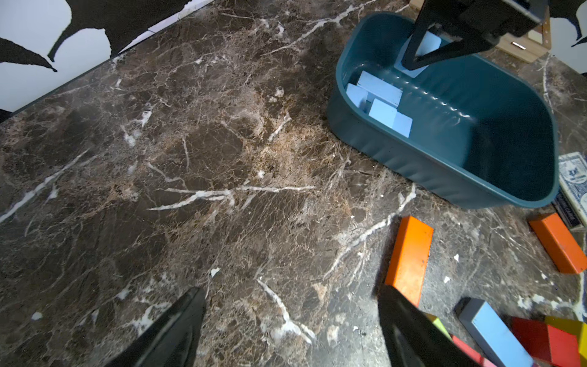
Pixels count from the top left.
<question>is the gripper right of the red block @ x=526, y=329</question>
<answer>No</answer>
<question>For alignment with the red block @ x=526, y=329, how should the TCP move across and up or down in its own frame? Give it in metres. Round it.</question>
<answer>Move the gripper 0.24 metres to the right and 0.13 metres down.</answer>
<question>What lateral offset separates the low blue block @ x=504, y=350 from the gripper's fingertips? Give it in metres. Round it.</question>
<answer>Close to 0.20 metres to the right.</answer>
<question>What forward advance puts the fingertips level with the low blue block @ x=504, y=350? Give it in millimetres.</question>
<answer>About 42 millimetres.</answer>
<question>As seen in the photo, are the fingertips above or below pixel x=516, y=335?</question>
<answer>The fingertips appear above pixel x=516, y=335 in the photo.</answer>
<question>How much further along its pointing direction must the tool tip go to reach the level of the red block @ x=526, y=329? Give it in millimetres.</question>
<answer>Roughly 57 millimetres.</answer>
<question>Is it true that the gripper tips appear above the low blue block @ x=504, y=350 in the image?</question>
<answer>Yes.</answer>
